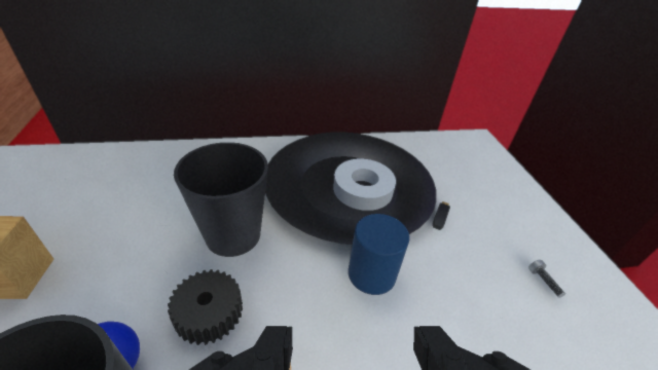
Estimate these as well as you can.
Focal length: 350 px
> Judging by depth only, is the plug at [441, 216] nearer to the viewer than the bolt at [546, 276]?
No.
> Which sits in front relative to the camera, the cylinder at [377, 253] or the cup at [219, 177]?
The cylinder.
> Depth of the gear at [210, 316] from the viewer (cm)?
26.6 cm.
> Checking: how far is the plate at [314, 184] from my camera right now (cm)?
41.7 cm.
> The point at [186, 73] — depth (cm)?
56.9 cm.
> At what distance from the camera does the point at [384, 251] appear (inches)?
10.9 in.
